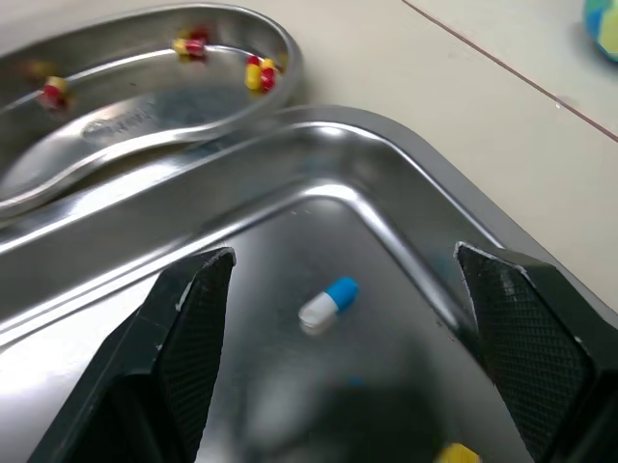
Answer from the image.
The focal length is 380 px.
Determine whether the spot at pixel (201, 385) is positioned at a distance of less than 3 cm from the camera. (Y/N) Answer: N.
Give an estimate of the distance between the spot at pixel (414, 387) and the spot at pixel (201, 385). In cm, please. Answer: Roughly 7.0 cm.
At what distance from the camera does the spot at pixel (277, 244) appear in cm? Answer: Roughly 14.8 cm.
